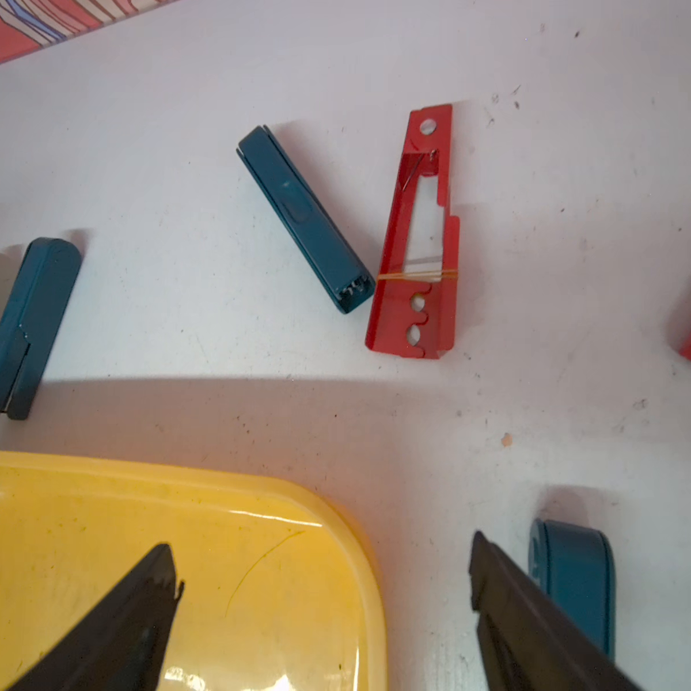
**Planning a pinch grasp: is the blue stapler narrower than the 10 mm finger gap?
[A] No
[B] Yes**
A

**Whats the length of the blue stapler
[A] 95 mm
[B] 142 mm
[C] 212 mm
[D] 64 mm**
B

